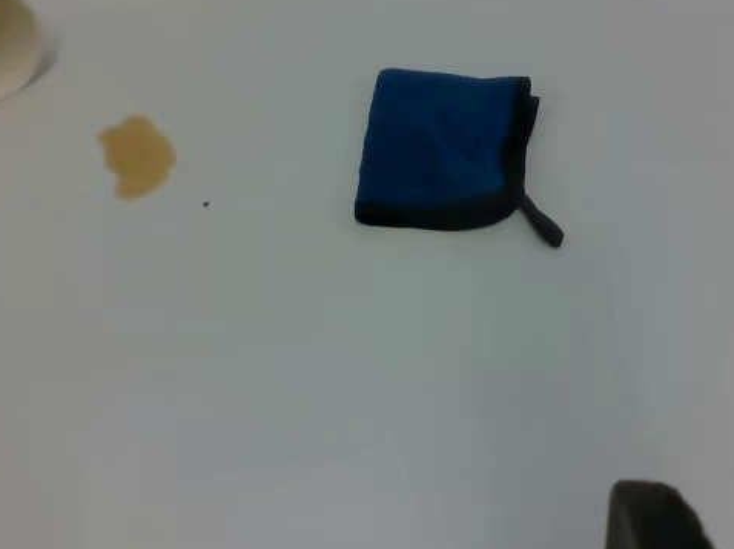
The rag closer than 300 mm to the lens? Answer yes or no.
no
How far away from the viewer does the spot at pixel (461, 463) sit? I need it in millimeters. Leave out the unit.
493
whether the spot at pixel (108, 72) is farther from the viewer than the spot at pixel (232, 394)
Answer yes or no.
yes
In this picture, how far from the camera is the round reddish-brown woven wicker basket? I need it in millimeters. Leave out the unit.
no round reddish-brown woven wicker basket in view
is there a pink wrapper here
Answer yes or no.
no
